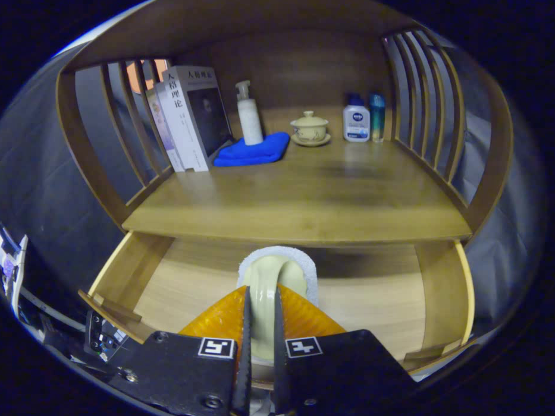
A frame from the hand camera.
Operator: Tell which is farther away: the blue cloth at pixel column 253, row 150 or the brush at pixel column 274, row 274. Tell me briefly.
Robot: Probably the blue cloth.
Operator: If I'm looking through this camera, how far away is the lidded cup at pixel column 310, row 127? In inches, please. Answer in a sentence.
Robot: The depth is 13.9 in.
Operator: How far is the drawer at pixel column 164, row 286 from where the picture was taken? In inches, please. Tell me briefly.
Robot: Somewhere near 10.7 in.
Operator: If I'm looking through this camera, how far away is the pump bottle at pixel column 249, row 113? In inches, please. Tell me briefly.
Robot: Roughly 14.7 in from the viewpoint.
